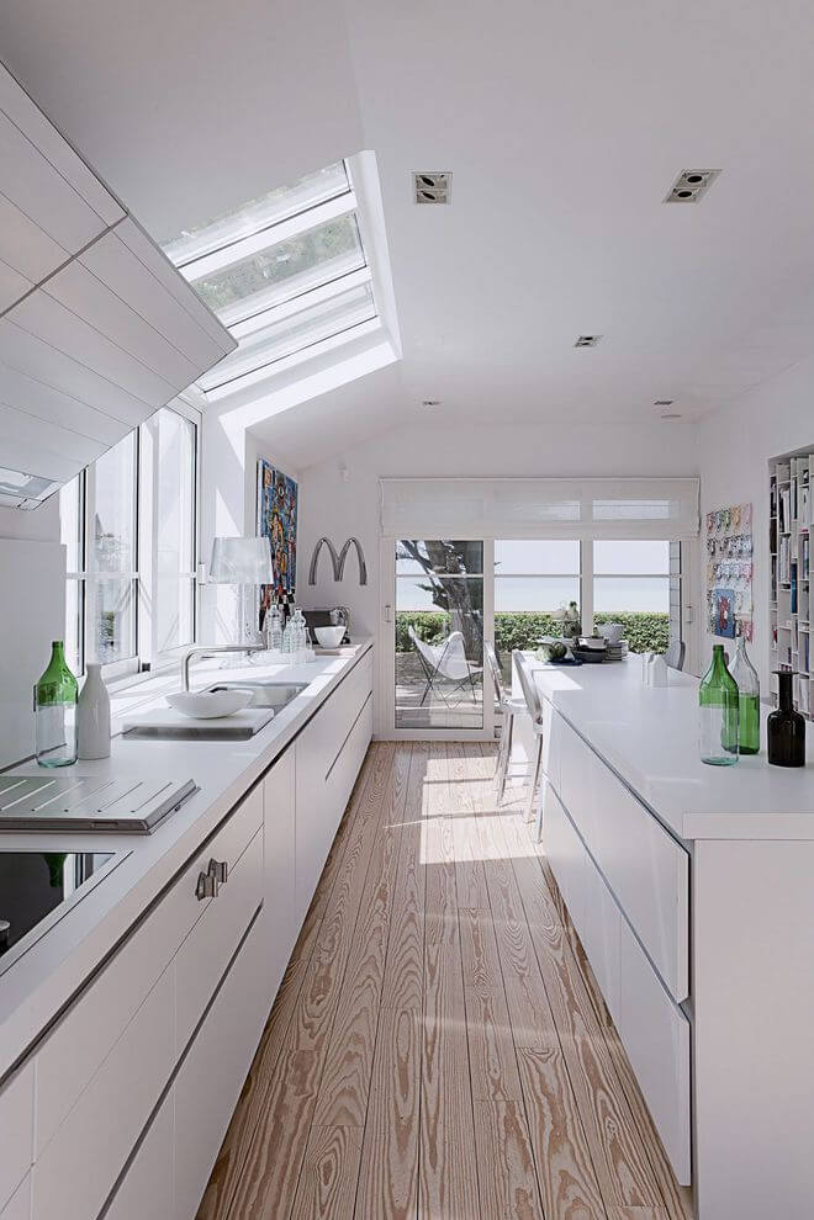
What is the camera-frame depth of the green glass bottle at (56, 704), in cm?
208.2
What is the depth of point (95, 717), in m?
2.074
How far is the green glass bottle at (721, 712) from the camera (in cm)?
206.6
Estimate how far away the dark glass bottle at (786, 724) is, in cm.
196.6
